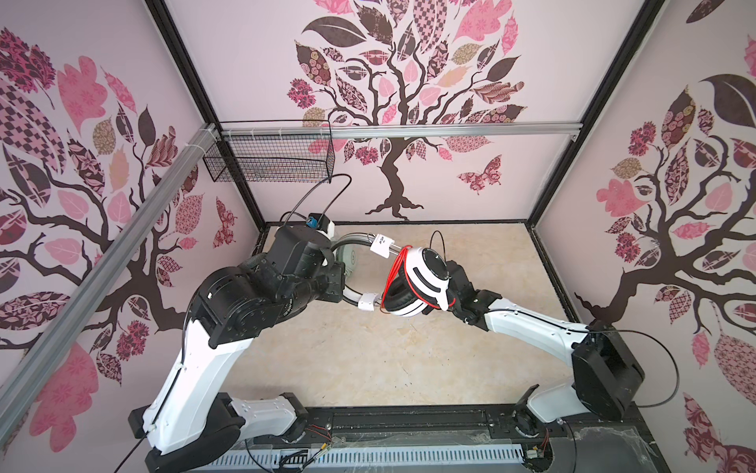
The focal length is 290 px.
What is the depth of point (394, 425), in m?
0.770
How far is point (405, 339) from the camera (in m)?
0.917
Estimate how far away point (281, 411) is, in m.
0.603
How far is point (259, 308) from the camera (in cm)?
33.1
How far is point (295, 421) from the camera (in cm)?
63.5
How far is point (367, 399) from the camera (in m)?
0.803
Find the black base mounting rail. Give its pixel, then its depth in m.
(358, 426), 0.769 m
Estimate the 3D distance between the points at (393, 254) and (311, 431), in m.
0.581
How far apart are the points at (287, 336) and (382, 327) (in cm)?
31.0
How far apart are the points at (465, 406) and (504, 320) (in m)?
0.368
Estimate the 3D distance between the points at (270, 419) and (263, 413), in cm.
3.3
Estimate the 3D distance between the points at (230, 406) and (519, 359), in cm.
76.5
